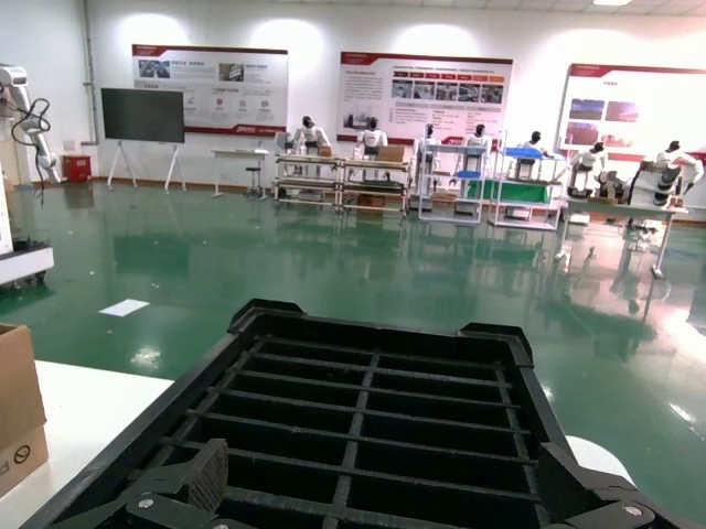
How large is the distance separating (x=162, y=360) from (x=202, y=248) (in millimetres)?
2081

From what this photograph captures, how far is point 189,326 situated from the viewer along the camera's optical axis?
2.52m

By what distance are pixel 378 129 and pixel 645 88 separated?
371.9 centimetres

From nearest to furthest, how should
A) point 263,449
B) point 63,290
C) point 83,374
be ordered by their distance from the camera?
point 263,449, point 83,374, point 63,290

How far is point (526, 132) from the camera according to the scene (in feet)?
20.52

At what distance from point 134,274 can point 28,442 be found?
3.15 metres

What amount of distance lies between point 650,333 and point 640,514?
3.34 m

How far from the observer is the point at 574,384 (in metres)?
2.18

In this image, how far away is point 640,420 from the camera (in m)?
1.92

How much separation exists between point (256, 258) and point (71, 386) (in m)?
3.28

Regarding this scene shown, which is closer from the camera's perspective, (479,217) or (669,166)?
(669,166)

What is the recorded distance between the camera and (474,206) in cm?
605.2

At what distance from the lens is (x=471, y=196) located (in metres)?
6.02

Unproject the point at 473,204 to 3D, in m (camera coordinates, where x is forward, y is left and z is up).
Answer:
(6.048, -1.657, 0.882)

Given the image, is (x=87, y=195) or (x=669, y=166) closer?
(x=669, y=166)

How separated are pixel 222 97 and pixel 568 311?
223.57 inches

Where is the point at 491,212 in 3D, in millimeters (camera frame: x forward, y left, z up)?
(6165, -1942, 790)

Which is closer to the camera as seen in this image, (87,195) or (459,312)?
(459,312)

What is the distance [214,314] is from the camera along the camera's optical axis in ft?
8.90

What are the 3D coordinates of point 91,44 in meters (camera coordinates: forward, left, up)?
(6.481, 4.009, 3.385)

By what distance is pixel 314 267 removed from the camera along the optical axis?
373.9 centimetres

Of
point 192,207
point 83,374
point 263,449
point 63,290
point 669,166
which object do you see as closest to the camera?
point 263,449

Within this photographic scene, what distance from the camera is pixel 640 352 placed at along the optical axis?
101.32 inches
